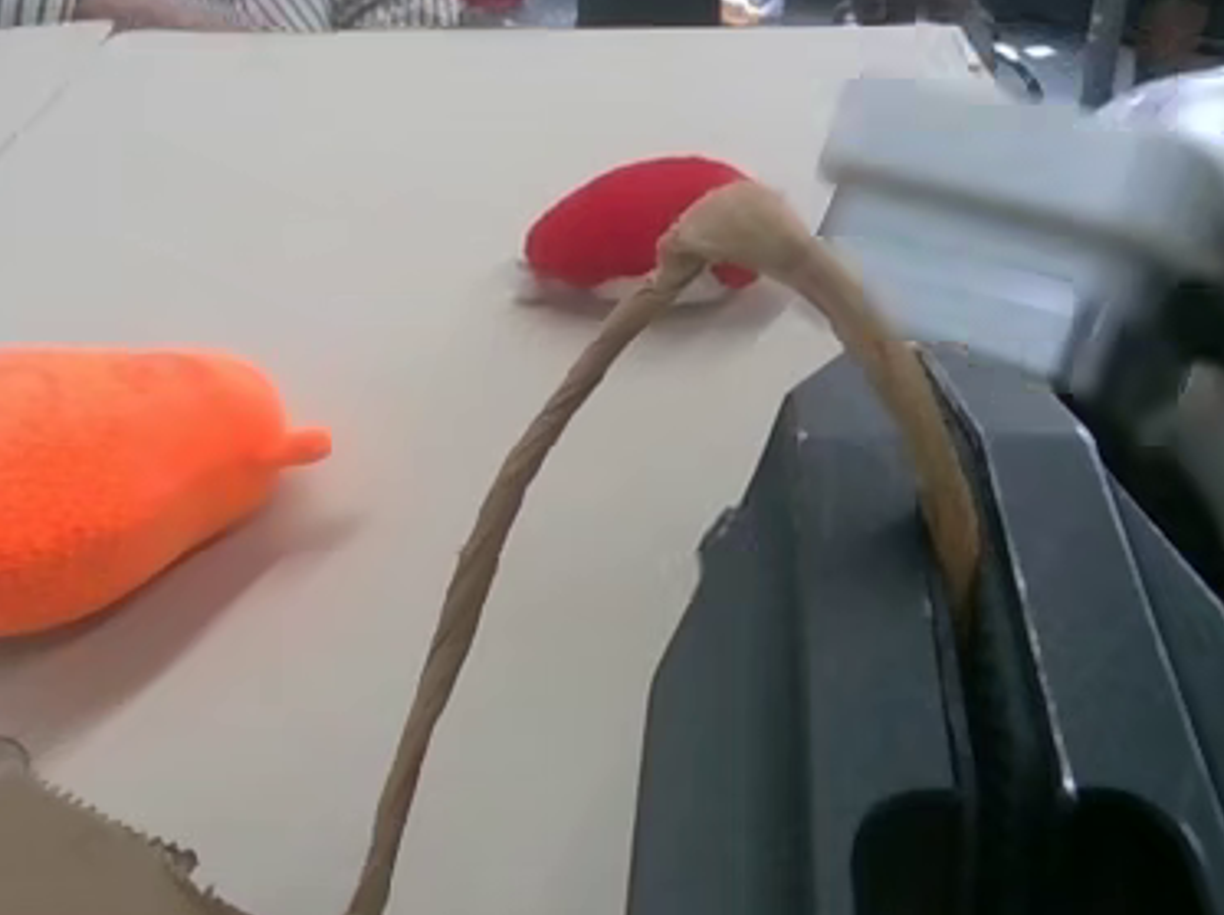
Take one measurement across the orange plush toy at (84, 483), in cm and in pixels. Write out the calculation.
Actual span: about 6.4 cm
Edges: (17, 348), (136, 586)
Apparent span = sqrt((136 - 17)^2 + (586 - 348)^2) = 266 px
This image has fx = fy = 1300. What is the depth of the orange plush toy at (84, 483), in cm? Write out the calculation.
Distance = focal length * actual span / apparent span = 1300 * 6.4 / 266 = 31.3 cm
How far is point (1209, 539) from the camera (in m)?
0.20
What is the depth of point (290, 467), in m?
0.34
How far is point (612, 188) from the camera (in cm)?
44.5
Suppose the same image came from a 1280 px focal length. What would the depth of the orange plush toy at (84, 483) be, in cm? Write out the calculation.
Distance = focal length * actual span / apparent span = 1280 * 6.4 / 266 = 30.8 cm
